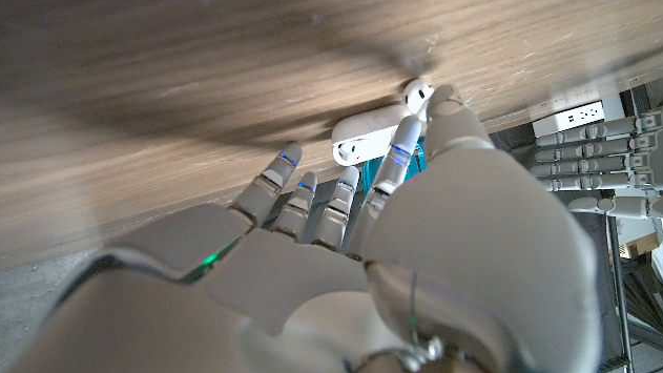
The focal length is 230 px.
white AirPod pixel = 418,92
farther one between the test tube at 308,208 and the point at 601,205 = No test tube in this image.
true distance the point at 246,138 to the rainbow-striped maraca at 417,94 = Not in this picture.
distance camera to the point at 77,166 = 12 cm.
